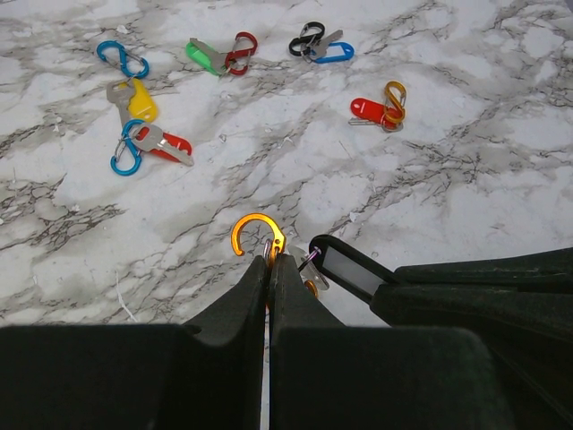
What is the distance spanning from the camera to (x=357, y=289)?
138 mm

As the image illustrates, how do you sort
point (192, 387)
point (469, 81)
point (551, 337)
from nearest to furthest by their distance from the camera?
point (192, 387) < point (551, 337) < point (469, 81)

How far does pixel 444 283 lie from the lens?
0.11 m

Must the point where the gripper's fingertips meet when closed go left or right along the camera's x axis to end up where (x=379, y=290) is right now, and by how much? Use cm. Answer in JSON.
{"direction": "right", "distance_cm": 3.9}

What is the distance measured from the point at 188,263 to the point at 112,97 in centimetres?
16.6

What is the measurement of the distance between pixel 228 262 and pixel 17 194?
0.570ft

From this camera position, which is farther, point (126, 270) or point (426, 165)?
point (426, 165)

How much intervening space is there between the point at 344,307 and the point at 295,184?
0.11m

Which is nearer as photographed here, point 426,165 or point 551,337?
point 551,337

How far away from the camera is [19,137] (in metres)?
0.29

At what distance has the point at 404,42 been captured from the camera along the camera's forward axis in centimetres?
37.5

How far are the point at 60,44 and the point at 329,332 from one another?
0.40 m

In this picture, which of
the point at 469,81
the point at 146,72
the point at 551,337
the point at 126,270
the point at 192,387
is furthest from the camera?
the point at 469,81

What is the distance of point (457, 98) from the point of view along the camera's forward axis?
1.182ft

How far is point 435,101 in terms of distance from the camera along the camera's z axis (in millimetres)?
355

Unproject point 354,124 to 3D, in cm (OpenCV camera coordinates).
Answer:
(6.2, -9.0, 33.3)

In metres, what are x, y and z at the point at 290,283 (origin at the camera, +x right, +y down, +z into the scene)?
(0.000, 0.019, 0.108)

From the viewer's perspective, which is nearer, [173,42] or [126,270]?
[126,270]

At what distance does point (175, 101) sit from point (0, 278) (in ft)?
0.64

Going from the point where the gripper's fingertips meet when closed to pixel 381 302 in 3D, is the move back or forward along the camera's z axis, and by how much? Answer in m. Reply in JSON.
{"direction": "back", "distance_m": 0.027}

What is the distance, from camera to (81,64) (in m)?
0.32

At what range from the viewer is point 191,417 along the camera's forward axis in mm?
38

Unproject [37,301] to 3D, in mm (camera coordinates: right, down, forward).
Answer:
(-182, 59, 250)

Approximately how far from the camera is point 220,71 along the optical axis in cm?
32.7

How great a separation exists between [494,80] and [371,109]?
0.508 feet

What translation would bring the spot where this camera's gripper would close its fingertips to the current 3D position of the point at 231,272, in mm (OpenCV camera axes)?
(-38, 23, 125)

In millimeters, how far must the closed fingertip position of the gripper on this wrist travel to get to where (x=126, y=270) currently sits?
165
